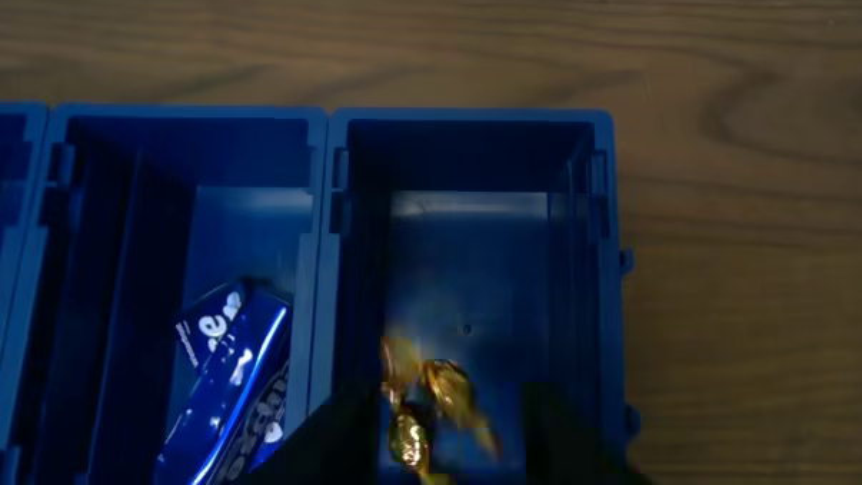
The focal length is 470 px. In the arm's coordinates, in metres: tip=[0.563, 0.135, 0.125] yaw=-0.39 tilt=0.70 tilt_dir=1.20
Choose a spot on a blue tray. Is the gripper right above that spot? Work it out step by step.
Blue tray: at (472, 261)
Going straight down, the gripper lands at: (459, 348)
Offset right in the picture: about 0.006 m
Offset up in the picture: about 0.044 m
Picture right, in the arm's axes = (cos(yaw), sin(yaw)) = (cos(-0.39), sin(-0.39)) = (0.925, -0.380)
Picture up, in the arm's axes = (-sin(yaw), cos(yaw)) = (0.380, 0.925)
Move = offset right * picture right + offset up * picture up = 0.006 * (0.925, -0.380) + 0.044 * (0.380, 0.925) = (0.022, 0.038) m
Target = tip + move = (0.563, 0.135) + (0.022, 0.038) = (0.585, 0.173) m
Distance to move = sqrt(0.022^2 + 0.038^2) = 0.044 m
Lined up (within 0.02 m)? 0.044 >= 0.02, so no
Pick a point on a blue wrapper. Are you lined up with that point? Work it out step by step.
Blue wrapper: at (239, 372)
Going straight down, the gripper lands at: (459, 348)
Offset right in the picture: about -0.087 m
Offset up in the picture: about -0.010 m
Picture right, in the arm's axes = (cos(yaw), sin(yaw)) = (cos(-0.39), sin(-0.39)) = (0.925, -0.380)
Picture up, in the arm's axes = (-sin(yaw), cos(yaw)) = (0.380, 0.925)
Move = offset right * picture right + offset up * picture up = -0.087 * (0.925, -0.380) + (-0.010) * (0.380, 0.925) = (-0.084, 0.024) m
Target = tip + move = (0.563, 0.135) + (-0.084, 0.024) = (0.479, 0.159) m
Distance to move = sqrt((-0.084)^2 + 0.024^2) = 0.087 m
Lined up (within 0.02 m)? 0.087 >= 0.02, so no
